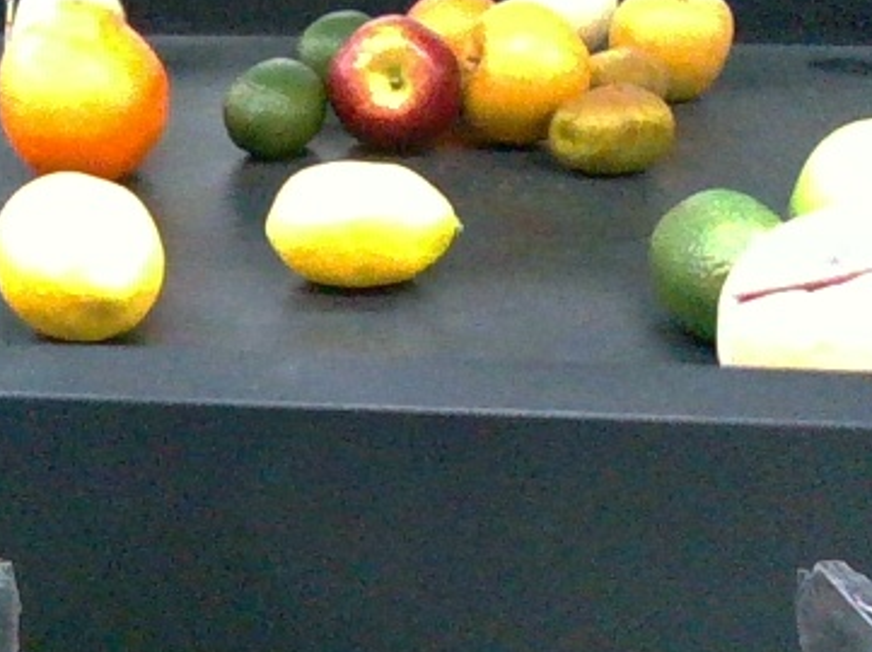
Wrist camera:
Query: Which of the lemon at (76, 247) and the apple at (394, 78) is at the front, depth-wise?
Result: lemon
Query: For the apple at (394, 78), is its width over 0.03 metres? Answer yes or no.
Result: yes
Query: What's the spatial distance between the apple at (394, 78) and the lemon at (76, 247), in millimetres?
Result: 280
